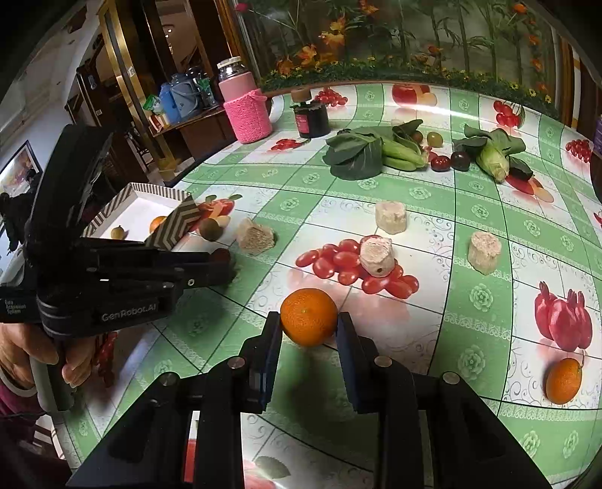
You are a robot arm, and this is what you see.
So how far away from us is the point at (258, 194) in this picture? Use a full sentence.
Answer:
In camera coordinates, the point at (258, 194) has a depth of 10.6 inches.
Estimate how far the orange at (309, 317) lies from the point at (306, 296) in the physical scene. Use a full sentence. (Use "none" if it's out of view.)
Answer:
The estimated distance from the orange at (309, 317) to the point at (306, 296) is 0.5 inches.
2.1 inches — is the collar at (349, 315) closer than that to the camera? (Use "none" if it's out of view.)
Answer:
none
